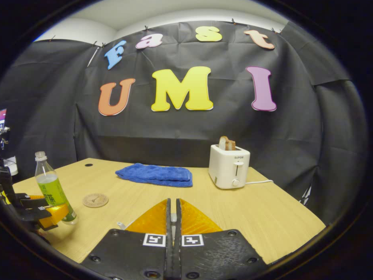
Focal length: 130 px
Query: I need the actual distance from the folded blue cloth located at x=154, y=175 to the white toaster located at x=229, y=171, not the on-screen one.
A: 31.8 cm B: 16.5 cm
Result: A
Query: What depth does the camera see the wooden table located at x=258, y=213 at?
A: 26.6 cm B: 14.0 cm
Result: A
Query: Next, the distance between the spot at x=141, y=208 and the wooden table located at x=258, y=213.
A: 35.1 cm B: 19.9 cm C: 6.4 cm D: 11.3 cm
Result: A
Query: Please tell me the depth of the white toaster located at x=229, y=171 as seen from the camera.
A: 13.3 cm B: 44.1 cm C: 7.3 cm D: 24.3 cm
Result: B
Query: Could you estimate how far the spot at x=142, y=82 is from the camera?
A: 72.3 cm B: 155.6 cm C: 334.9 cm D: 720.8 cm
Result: A
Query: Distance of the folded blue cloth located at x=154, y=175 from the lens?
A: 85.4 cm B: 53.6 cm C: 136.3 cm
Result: B
